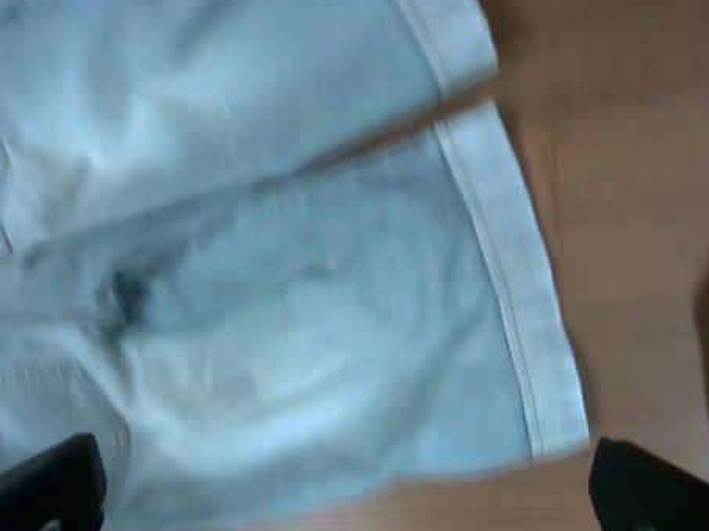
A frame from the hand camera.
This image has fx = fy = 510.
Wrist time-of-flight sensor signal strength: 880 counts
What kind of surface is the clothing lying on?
A brown wooden surface

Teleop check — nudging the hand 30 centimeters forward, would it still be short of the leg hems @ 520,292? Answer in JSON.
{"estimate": false}

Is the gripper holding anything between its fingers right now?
No, it isn't gripping anything

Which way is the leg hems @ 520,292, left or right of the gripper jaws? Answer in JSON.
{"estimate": "right"}

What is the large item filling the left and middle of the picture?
Light blue denim shorts

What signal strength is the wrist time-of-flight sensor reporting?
The wrist time-of-flight sensor is reporting a signal strength of 880 counts.

